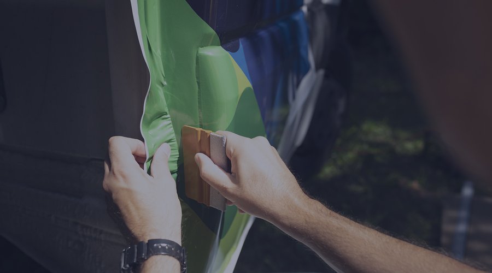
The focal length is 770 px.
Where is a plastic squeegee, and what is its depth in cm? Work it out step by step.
Position in the image: (192, 170)
Edge pixels: (199, 128), (208, 206)
Size in pixels = √((208 - 199)² + (206 - 128)²) = 79 px
True size ≈ 9.8 cm
Depth = focal length · true size / size in pixels = 770 · 9.8 / 79 = 95.5 cm
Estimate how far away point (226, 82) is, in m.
0.958
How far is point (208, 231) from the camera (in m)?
1.016
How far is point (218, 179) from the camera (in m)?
0.937
